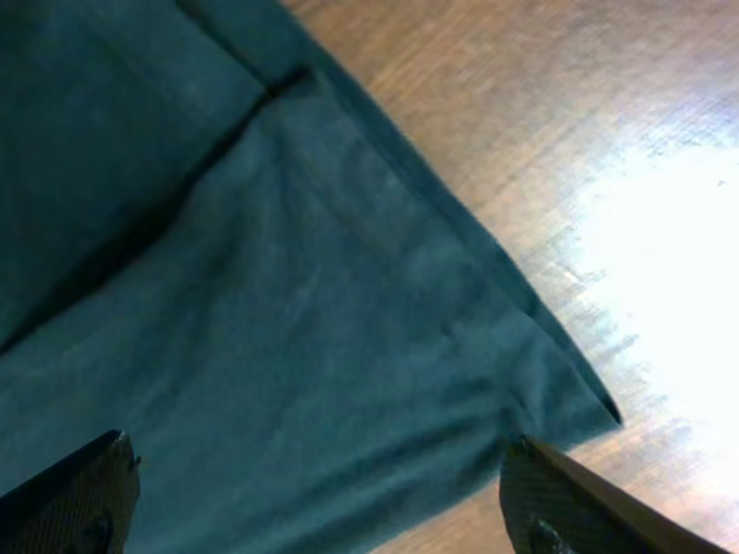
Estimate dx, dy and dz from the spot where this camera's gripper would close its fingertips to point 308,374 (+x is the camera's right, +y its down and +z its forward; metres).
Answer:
(-0.015, 0.005, 0.105)

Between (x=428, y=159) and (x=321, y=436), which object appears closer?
(x=428, y=159)

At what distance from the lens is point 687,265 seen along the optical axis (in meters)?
0.187

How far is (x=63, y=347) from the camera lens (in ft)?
0.645

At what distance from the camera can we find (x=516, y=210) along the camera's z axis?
0.181 m

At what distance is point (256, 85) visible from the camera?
16.8 centimetres

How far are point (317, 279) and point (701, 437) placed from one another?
16.2 cm

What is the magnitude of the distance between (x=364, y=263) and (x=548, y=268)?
0.219 feet

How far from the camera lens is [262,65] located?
0.166 metres

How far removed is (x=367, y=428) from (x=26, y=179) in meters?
0.165

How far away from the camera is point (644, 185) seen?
0.179 meters

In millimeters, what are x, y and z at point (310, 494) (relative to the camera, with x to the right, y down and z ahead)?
(-26, 95, 217)

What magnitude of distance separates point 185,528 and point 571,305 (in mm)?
194

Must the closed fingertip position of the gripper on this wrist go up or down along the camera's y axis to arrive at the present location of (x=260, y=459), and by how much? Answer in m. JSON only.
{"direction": "down", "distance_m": 0.044}

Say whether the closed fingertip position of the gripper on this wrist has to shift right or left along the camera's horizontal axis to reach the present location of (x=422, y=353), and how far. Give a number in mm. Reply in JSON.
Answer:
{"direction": "right", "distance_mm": 30}

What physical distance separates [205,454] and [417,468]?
0.299 feet

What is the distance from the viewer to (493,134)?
174 millimetres

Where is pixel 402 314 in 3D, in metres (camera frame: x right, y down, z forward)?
(0.012, 0.014, 0.192)

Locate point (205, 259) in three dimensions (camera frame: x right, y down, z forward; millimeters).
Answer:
(-63, -7, 186)

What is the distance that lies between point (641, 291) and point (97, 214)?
0.203m

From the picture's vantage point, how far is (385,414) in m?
0.205

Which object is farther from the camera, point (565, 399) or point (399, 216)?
point (565, 399)

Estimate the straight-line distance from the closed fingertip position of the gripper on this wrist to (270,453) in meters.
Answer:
0.128

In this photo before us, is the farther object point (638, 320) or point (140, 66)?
point (638, 320)

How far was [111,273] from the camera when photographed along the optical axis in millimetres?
187
